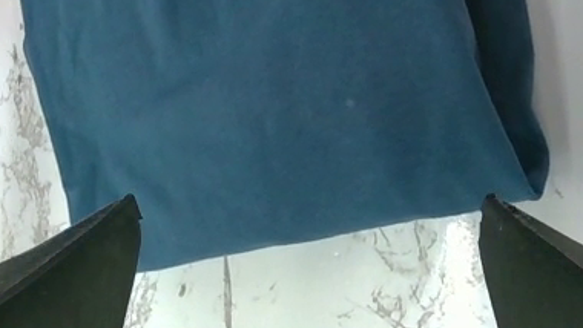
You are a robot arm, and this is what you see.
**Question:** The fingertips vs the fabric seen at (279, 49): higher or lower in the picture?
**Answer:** lower

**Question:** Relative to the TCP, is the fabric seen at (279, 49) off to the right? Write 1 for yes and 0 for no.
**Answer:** 0

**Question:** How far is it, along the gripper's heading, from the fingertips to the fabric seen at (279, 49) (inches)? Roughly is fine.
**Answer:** 3 in

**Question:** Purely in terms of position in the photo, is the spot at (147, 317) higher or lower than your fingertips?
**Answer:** lower

